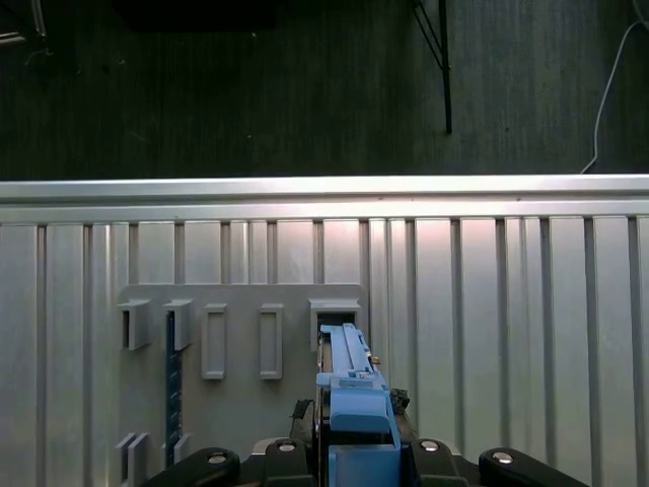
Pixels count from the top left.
[request] Need the farther of the point at (289, 94) and the point at (57, 404) from the camera.
(1) the point at (289, 94)
(2) the point at (57, 404)
[reply] 1
[request] What's the depth of the point at (89, 23) in this frame?
(1) 239.6 cm
(2) 490.7 cm
(3) 117.0 cm
(4) 1005.1 cm
[reply] 3
[request] From this vantage point, how far off is the point at (107, 50)?
(1) 116.8 cm
(2) 190.2 cm
(3) 71.7 cm
[reply] 1
[request] depth check: the point at (295, 139) vs the point at (242, 429), which is farther
(1) the point at (295, 139)
(2) the point at (242, 429)
[reply] 1
[request] Is the point at (217, 189) in excess of 20 cm from the lens?
(1) Yes
(2) No
[reply] 1
[request] What is the distance between the point at (295, 139) and the point at (289, 94), measured point to point?
(1) 20.6 cm
(2) 13.4 cm
[reply] 2
